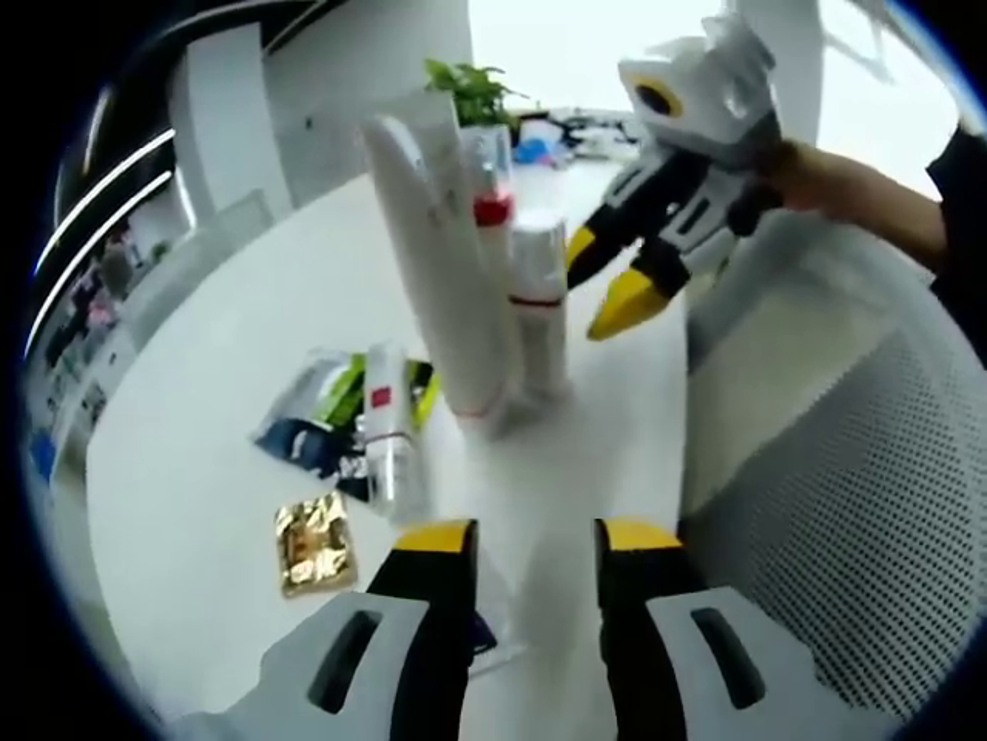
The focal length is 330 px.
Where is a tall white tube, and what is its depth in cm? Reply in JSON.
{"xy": [417, 155], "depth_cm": 8.3}
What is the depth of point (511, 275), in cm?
15.7
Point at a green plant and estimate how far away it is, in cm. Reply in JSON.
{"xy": [488, 104], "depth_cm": 68.3}
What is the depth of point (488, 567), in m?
0.151
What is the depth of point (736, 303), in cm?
23.1
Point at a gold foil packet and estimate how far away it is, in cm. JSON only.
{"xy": [313, 531], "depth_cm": 16.0}
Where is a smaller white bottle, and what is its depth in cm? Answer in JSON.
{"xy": [540, 289], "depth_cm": 15.5}
